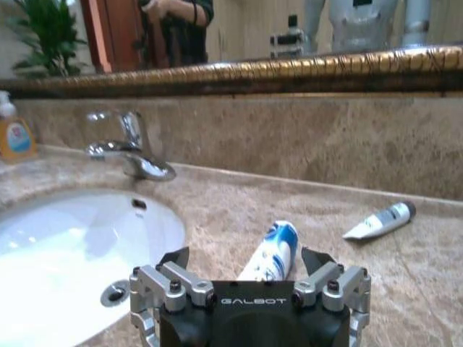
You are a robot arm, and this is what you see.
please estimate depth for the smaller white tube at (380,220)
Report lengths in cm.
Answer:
31.8 cm
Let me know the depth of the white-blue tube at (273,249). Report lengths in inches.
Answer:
10.0 in
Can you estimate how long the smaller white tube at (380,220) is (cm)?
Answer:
10.8 cm
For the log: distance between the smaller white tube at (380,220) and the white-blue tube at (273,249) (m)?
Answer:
0.169 m
